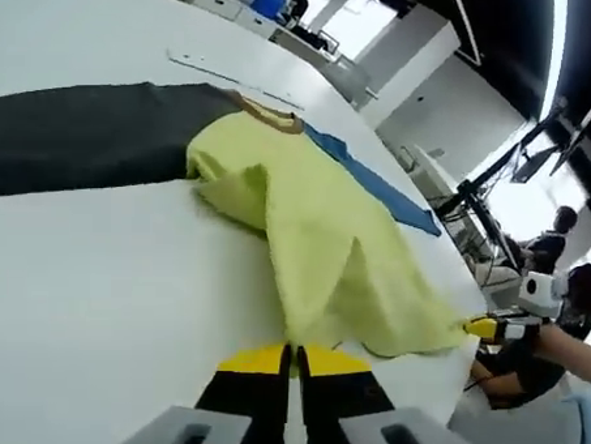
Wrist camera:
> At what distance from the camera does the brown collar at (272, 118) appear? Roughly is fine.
about 37 cm
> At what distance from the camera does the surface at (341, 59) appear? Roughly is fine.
about 259 cm
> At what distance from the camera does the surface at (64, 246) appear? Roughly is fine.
about 11 cm
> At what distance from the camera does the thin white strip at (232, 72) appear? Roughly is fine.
about 41 cm
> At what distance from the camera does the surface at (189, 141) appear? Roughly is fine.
about 22 cm
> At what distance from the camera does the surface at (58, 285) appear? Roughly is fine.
about 10 cm
